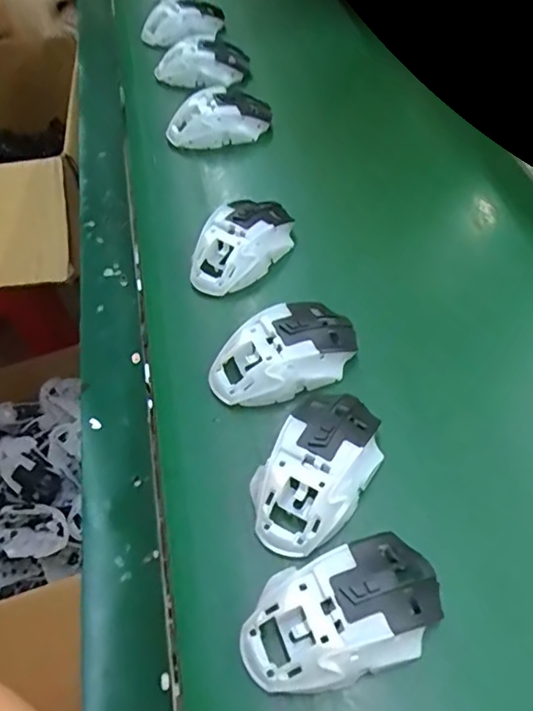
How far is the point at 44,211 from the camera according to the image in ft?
2.430

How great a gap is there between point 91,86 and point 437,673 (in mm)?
711

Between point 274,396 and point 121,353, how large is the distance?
0.131 m

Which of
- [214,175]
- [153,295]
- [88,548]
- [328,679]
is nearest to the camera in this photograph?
[328,679]

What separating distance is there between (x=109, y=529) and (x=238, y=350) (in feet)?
0.501

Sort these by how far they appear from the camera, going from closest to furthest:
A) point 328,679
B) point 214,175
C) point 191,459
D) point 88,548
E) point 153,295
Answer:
point 328,679
point 88,548
point 191,459
point 153,295
point 214,175

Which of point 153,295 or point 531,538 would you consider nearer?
point 531,538

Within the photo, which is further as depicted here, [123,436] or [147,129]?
[147,129]

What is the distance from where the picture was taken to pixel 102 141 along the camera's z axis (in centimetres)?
62.3

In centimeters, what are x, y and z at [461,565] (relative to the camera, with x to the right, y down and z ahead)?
(14.5, 15.6, 41.8)

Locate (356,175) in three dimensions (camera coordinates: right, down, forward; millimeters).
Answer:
(101, -202, 631)

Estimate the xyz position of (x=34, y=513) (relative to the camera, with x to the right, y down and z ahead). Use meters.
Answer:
(-0.313, 0.213, 0.755)

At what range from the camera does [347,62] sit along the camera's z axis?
2.367 ft

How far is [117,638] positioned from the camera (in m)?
0.324

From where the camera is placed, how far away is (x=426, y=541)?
1.386 ft

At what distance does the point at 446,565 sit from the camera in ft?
1.370

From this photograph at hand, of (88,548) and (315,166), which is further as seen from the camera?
(315,166)

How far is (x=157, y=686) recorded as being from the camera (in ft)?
1.017

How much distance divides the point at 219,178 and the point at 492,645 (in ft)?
1.626

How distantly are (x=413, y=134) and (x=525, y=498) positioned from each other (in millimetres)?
424

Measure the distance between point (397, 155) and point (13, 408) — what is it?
0.706 m

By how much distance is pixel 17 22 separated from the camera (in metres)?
0.811

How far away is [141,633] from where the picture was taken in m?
0.327
